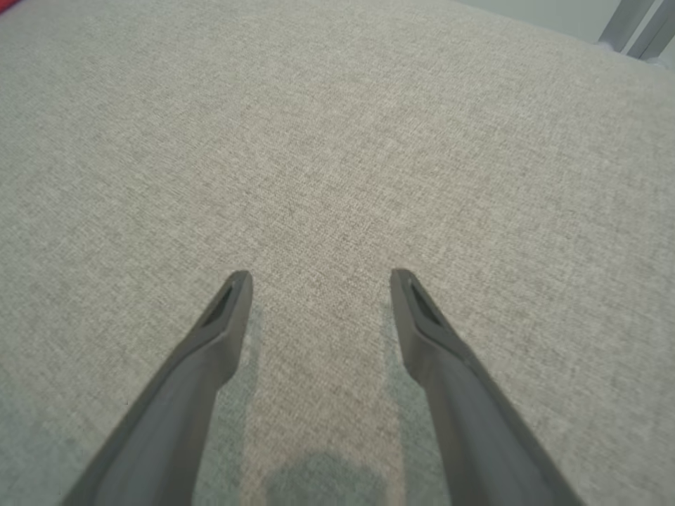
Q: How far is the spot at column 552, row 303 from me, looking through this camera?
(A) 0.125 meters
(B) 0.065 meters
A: A
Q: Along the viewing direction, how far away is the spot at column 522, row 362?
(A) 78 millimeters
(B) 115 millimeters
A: B
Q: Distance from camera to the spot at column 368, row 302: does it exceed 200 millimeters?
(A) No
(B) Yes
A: A
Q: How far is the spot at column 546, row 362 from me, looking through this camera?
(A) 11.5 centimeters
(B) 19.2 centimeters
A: A
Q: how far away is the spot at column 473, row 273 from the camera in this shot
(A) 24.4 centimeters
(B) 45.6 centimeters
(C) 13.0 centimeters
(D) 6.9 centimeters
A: C
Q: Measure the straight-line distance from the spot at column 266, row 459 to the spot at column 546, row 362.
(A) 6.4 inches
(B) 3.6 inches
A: B
